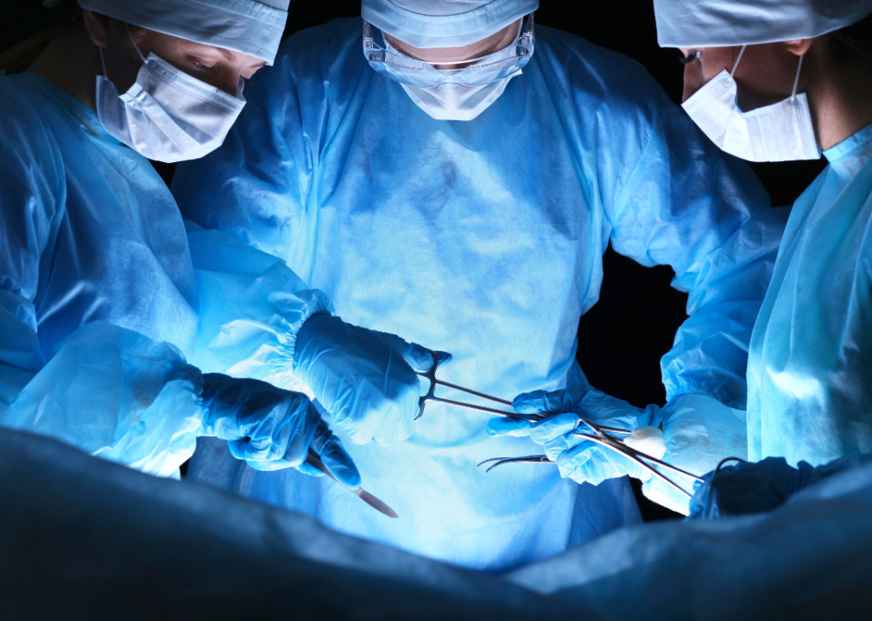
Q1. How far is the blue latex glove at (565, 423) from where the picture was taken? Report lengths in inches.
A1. The camera is 38.9 inches from the blue latex glove at (565, 423).

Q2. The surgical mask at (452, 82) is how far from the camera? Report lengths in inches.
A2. 39.9 inches, roughly.

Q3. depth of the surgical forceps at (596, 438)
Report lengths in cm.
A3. The surgical forceps at (596, 438) sits about 97.7 centimetres away.

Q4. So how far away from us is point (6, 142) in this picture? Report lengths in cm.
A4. 81.7 centimetres or so.

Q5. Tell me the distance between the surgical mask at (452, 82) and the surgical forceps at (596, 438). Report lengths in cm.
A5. Best guess: 33.3 centimetres.

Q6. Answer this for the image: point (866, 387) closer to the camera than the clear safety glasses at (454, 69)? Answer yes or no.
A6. Yes.

